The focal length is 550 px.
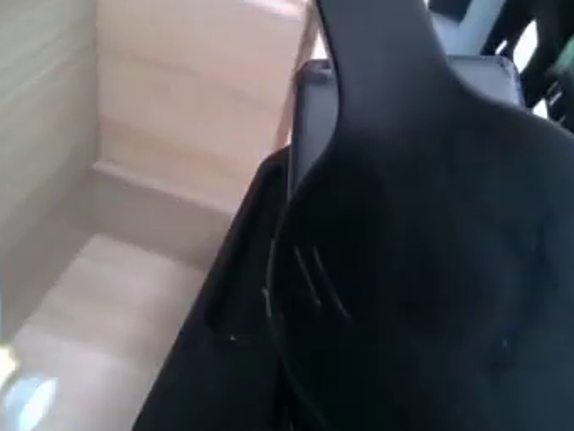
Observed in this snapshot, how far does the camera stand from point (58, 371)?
67.6cm

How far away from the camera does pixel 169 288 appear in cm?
79.0

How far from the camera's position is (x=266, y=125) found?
2.320 ft

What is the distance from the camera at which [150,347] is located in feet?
2.37

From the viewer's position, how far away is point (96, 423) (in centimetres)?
64.1

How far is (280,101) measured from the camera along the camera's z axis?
66.8 cm

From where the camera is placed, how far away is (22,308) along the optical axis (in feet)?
2.29

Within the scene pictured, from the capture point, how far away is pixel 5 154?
0.57 metres

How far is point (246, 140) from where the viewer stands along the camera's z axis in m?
0.73
